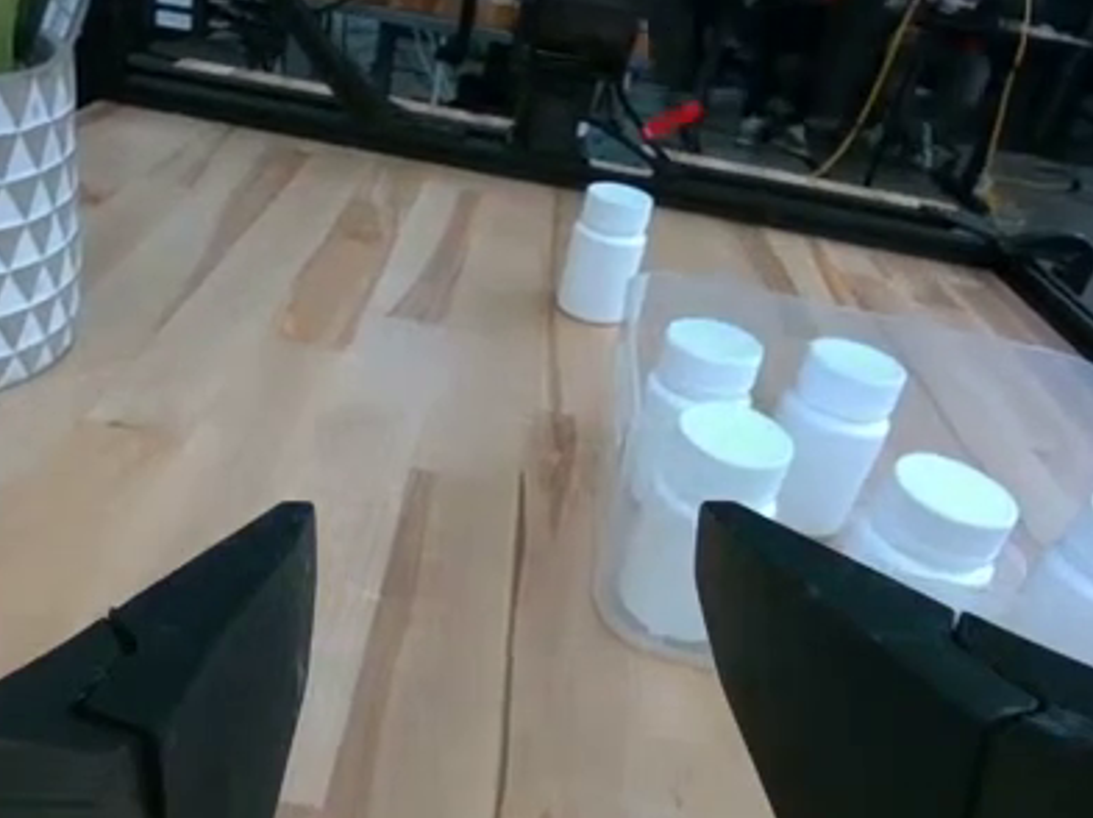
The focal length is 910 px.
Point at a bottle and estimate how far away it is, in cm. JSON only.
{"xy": [832, 413], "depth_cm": 32.5}
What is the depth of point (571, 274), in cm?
51.5
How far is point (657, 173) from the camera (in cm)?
73.0
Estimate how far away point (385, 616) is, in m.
0.29
